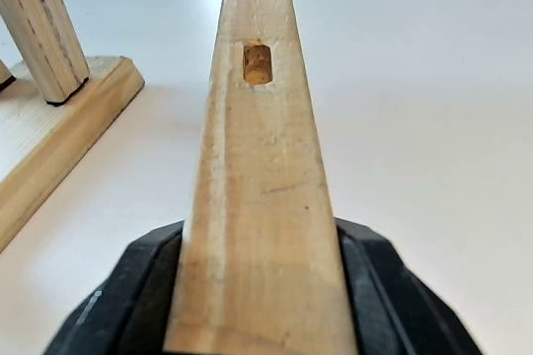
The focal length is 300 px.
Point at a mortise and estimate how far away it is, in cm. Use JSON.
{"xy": [256, 55], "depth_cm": 12.8}
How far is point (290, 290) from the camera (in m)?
0.070
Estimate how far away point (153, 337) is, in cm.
6.2
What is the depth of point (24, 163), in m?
0.166
